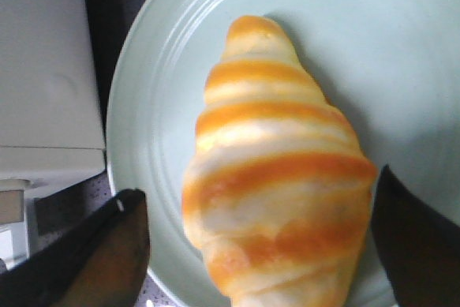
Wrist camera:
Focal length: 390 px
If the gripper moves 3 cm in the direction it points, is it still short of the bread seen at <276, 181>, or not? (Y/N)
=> N
